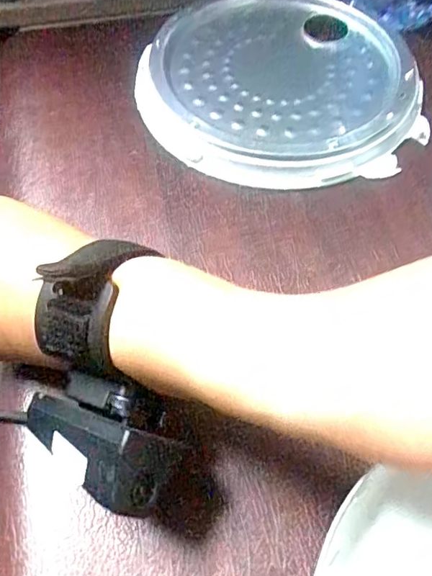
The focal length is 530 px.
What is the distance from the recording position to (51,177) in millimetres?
356

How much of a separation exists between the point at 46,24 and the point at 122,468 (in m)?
0.406

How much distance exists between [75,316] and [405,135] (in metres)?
0.270

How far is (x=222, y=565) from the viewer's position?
23.9 centimetres

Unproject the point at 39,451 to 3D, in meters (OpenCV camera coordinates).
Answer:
(-0.086, 0.079, 0.262)

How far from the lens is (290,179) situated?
1.135 ft

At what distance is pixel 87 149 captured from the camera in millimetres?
371

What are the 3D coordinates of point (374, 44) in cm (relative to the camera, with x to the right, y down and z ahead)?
(12.1, -18.6, 40.2)

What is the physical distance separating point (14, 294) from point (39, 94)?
22.0 centimetres

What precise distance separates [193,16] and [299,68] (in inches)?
4.14

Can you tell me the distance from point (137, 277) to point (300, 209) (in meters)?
0.177

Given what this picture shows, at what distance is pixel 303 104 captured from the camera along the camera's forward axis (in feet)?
1.209

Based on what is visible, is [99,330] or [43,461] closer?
[99,330]

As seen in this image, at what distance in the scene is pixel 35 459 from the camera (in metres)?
0.261

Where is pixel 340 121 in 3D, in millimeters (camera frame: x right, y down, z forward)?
(84, -113, 358)

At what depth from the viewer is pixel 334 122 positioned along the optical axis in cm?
36.0

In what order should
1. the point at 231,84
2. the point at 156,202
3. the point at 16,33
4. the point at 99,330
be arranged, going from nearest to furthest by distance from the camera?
the point at 99,330, the point at 156,202, the point at 231,84, the point at 16,33

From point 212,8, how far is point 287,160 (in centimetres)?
17.8

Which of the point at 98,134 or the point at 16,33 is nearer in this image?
the point at 98,134

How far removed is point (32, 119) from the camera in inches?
15.23

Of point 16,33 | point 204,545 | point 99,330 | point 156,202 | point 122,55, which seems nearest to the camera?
point 99,330

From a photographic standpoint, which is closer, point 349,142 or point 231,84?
point 349,142

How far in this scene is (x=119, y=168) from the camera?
363mm
